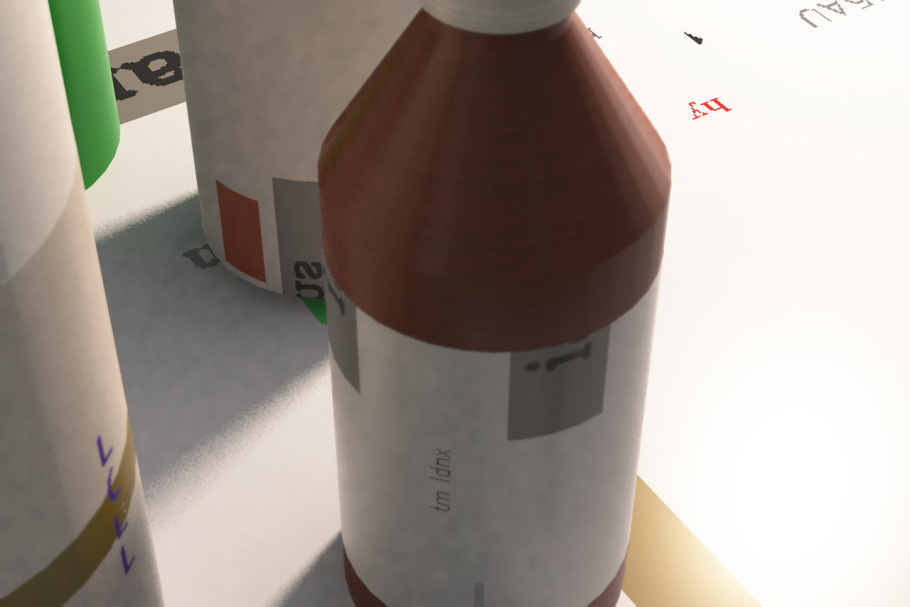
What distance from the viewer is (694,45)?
21.85 inches

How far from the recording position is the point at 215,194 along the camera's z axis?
0.45 m

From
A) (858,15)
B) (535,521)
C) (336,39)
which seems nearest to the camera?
(535,521)

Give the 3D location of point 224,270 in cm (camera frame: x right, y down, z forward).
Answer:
(-6.6, -0.9, 47.1)

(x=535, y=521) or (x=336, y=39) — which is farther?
(x=336, y=39)

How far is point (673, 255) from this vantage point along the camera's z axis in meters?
0.48

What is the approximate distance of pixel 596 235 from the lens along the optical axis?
29.2cm

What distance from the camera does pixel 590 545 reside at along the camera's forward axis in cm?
35.2

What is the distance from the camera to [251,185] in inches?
17.01

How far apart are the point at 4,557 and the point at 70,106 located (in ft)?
0.77

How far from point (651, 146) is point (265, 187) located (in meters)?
0.15

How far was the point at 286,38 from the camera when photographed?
39.6 cm

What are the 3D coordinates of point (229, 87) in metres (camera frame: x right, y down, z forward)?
(-0.057, -0.054, 0.413)

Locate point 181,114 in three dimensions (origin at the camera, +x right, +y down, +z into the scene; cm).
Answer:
(-8.7, -6.0, 52.5)

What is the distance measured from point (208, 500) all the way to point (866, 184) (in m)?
0.23

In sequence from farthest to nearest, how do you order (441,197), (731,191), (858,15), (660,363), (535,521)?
(858,15)
(731,191)
(660,363)
(535,521)
(441,197)

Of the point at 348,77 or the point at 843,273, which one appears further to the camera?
the point at 843,273

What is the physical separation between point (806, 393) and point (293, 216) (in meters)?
0.14

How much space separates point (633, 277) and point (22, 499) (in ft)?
0.38

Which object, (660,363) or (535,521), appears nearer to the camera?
(535,521)

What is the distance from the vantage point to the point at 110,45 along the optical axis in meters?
0.55

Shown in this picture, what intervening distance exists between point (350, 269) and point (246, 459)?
12.7cm

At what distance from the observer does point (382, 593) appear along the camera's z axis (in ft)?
1.20
